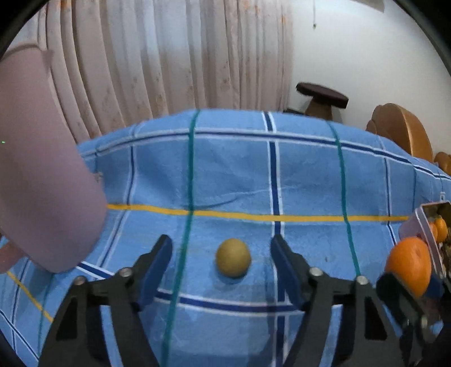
Q: For my lab report, what is the width of the small fruit? In metres, please.
A: 0.026
